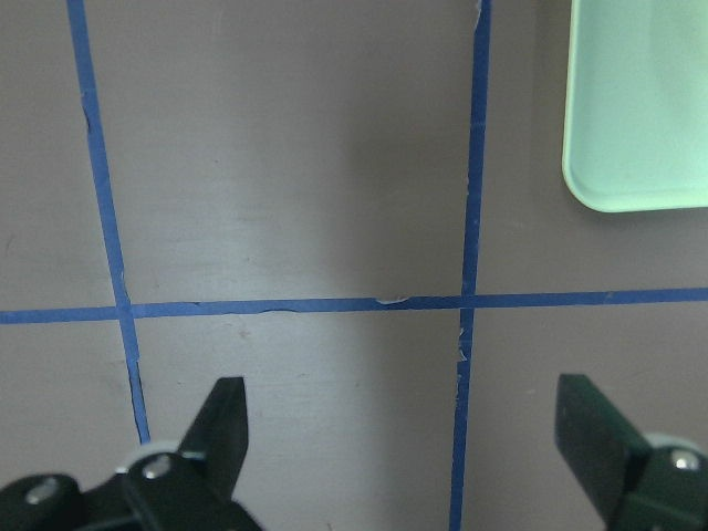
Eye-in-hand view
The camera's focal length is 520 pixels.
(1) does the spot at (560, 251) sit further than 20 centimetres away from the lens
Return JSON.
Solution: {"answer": true}
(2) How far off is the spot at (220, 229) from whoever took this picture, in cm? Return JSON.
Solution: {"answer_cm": 34.6}
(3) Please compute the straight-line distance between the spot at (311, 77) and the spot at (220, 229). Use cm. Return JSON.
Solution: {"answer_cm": 11.5}
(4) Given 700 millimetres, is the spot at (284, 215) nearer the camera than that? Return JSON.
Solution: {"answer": true}
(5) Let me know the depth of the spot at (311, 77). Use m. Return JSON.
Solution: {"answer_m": 0.320}
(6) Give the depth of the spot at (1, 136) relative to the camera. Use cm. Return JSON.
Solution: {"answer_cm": 32.5}
